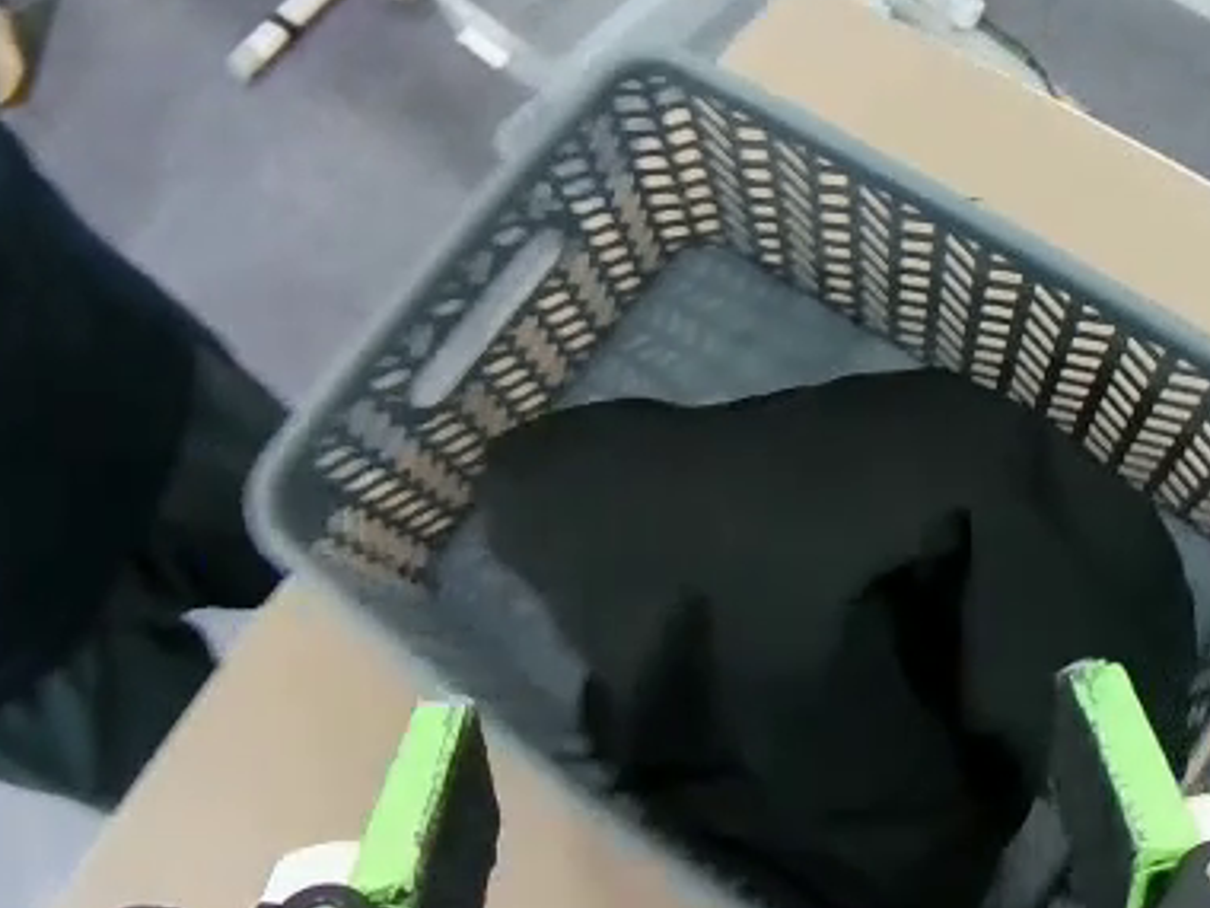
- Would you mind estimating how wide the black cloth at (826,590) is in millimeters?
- It's about 177 mm across.
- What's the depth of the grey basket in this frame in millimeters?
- Depth: 503 mm.
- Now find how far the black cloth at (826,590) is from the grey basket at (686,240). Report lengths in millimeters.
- It comes to 266 mm.
